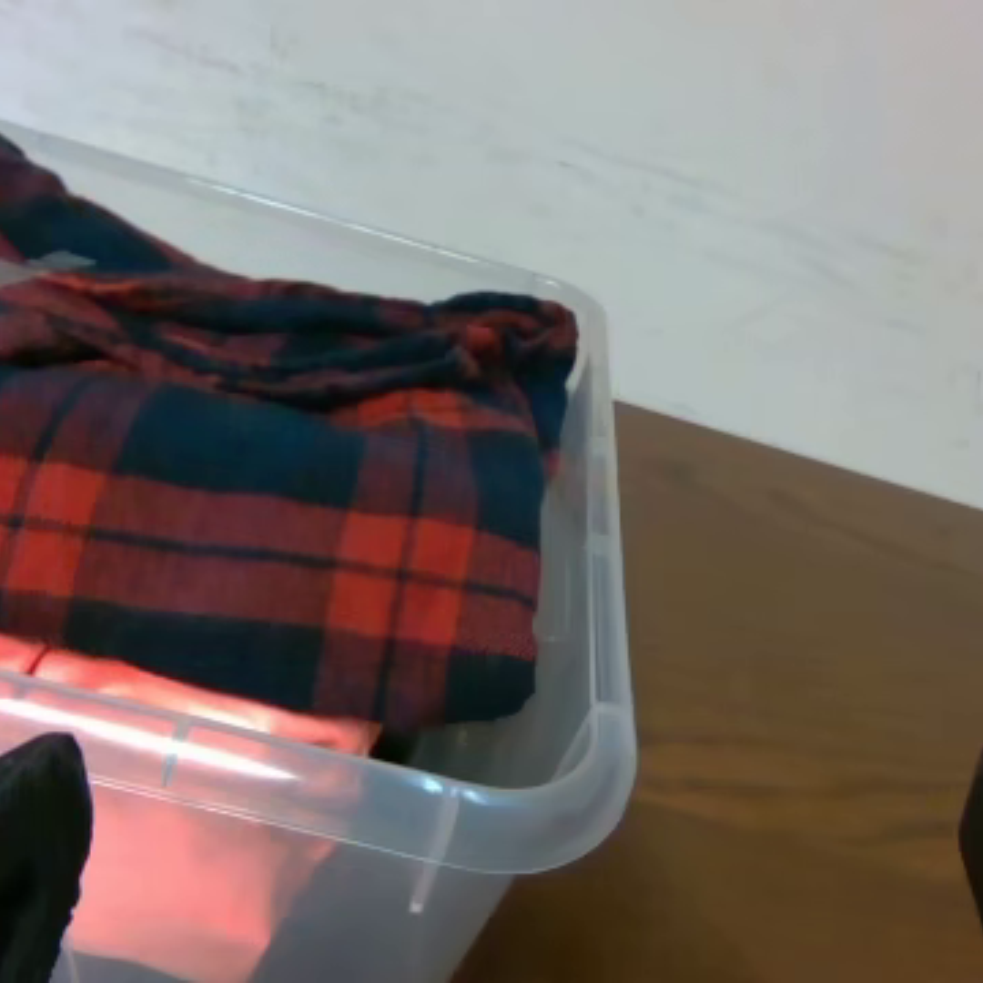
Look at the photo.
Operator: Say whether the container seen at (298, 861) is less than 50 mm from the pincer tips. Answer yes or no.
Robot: no
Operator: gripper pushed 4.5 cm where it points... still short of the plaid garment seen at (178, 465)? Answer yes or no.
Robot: yes
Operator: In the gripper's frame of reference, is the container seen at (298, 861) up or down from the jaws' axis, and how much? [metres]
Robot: 0.068 m down
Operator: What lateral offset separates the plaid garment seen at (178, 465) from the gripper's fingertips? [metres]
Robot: 0.075 m to the left
